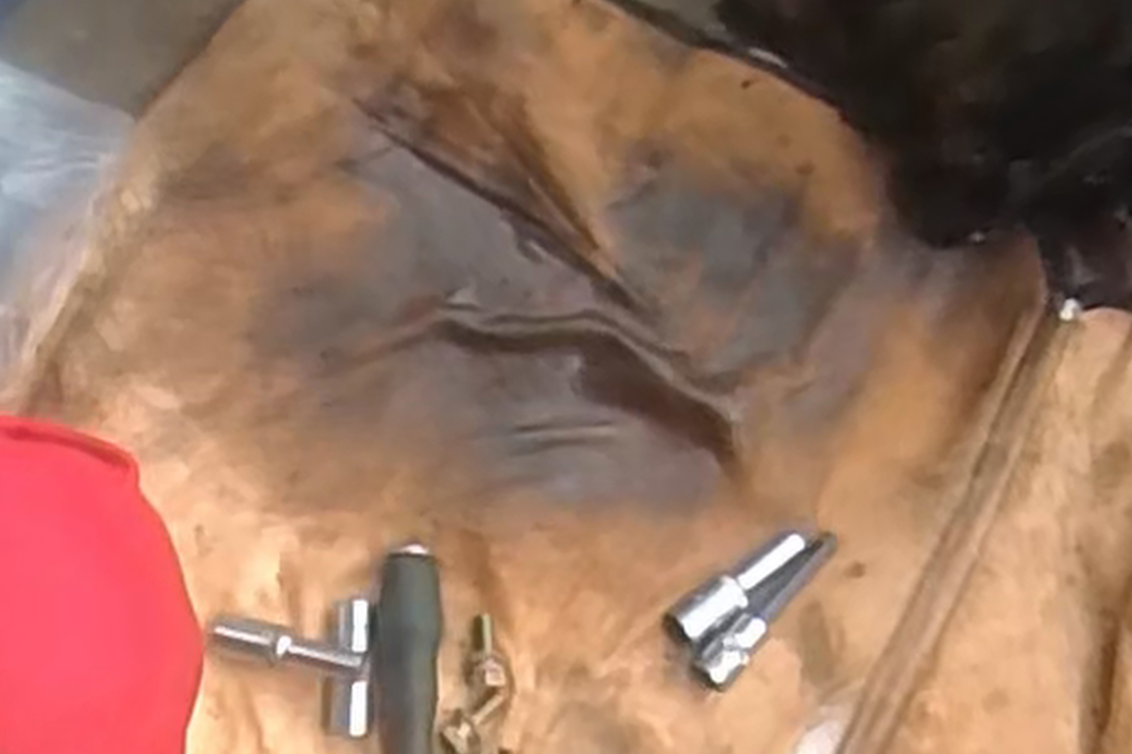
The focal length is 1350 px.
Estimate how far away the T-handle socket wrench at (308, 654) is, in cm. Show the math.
Opposite edges: (208, 638), (370, 638)
True size across the view: about 8.0 cm
Apparent size = 370 - 208 = 162 px
Distance from the camera = focal length * true size / apparent size = 1350 * 8.0 / 162 = 66.7 cm
